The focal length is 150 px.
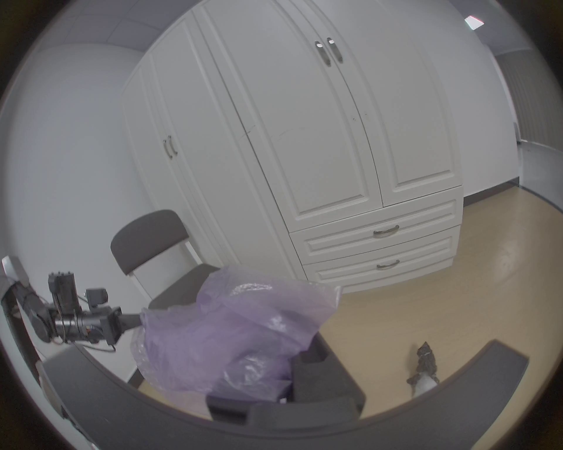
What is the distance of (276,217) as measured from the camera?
2.096 ft

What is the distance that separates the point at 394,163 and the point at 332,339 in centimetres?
75.2

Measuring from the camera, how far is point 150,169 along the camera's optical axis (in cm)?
69.2

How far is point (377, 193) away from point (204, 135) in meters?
0.733

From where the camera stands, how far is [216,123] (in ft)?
1.692

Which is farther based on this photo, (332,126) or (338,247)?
(338,247)

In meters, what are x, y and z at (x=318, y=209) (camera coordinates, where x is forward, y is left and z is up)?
(0.585, -0.144, 0.062)

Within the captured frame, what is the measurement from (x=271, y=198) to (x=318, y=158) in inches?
9.23

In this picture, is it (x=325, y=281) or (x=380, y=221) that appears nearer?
(x=380, y=221)

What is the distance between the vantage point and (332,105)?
0.411 meters

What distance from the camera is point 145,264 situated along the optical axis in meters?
0.828

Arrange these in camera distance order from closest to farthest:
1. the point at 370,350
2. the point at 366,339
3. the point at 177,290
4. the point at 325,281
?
the point at 370,350 < the point at 366,339 < the point at 177,290 < the point at 325,281

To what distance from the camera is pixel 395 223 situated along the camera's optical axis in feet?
1.714

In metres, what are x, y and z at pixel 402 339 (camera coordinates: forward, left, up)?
(0.406, -0.474, -0.446)

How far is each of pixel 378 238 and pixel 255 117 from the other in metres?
0.677

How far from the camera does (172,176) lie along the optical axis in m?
0.673

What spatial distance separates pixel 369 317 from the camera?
569 mm

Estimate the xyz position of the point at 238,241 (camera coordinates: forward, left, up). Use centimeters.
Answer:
(74.7, 21.6, -8.0)

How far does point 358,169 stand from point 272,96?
0.399m

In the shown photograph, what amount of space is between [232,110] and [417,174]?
28.97 inches

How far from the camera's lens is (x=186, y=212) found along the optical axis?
75.0 cm

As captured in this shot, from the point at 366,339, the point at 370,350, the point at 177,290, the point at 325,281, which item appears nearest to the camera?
the point at 370,350
